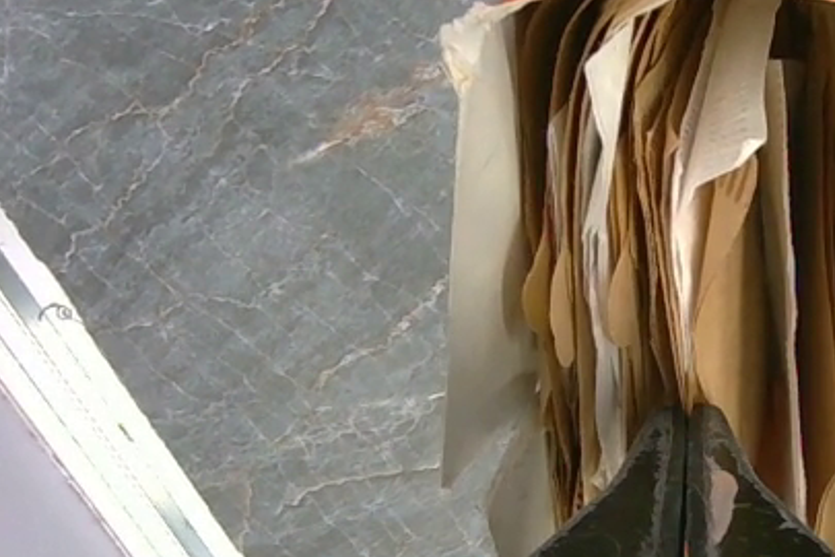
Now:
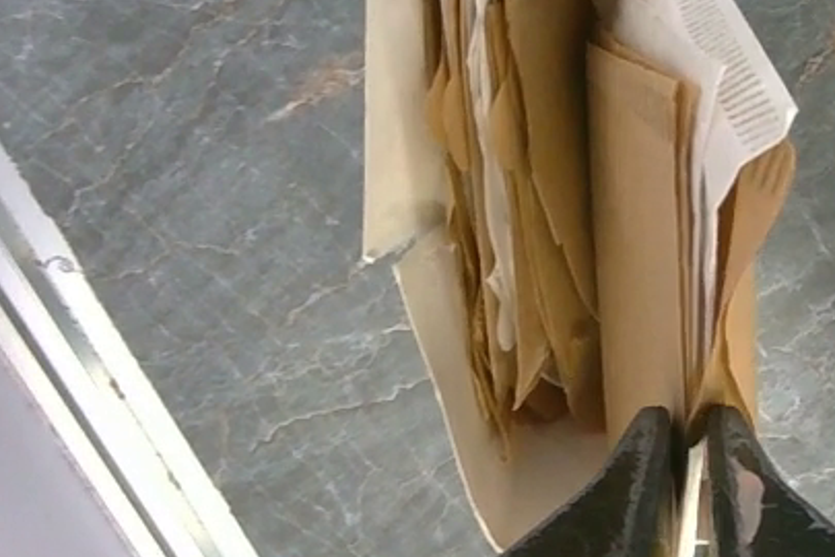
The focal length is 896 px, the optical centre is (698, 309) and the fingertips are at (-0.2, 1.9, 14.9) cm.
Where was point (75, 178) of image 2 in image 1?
[70, 220]
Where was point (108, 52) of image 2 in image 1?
[104, 78]
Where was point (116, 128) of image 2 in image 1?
[116, 166]
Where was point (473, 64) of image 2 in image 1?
[588, 238]
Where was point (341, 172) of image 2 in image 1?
[381, 223]
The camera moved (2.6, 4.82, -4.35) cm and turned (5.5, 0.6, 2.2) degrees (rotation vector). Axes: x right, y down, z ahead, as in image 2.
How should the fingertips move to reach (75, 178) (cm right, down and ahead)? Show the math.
Same point in image 1: (70, 220)
Lens distortion: small
Corrected for the turn = (70, 220) rotated by (-5.5, -0.6, -2.2) degrees = (57, 330)
Disparity in y = 330 - 178 = 152 px
Pixels from centre = 330 - 309 = 21 px
Depth = (focal length * move down - pixels from centre * move ahead) / disparity = (896 * 4.82 - 21 * (-4.35)) / 152 = (4318.72 - (-91.35)) / 152 = 4410.07 / 152 = 29.0 cm
Right of the camera ~ -20.4 cm
Down from the camera ~ -4.3 cm
From the fingertips = (right, down, depth) - fingertips = (-20.4, -4.3, 29.0) - (-0.2, 1.9, 14.9) = (-20.2, -6.2, 14.1) cm
Between the fingers? no
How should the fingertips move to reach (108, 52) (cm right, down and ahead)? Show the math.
Same point in image 1: (104, 78)
Lens distortion: small
Corrected for the turn = (104, 78) rotated by (-5.5, -0.6, -2.2) degrees = (95, 189)
Disparity in y = 189 - 52 = 137 px
Pixels from centre = 189 - 309 = -120 px
Depth = (focal length * move down - pixels from centre * move ahead) / disparity = (896 * 4.82 - (-120) * (-4.35)) / 137 = (4318.72 - 522) / 137 = 3796.72 / 137 = 27.7 cm
Right of the camera ~ -18.5 cm
Down from the camera ~ -8.1 cm
From the fingertips = (right, down, depth) - fingertips = (-18.5, -8.1, 27.7) - (-0.2, 1.9, 14.9) = (-18.3, -10.0, 12.8) cm
Between the fingers? no
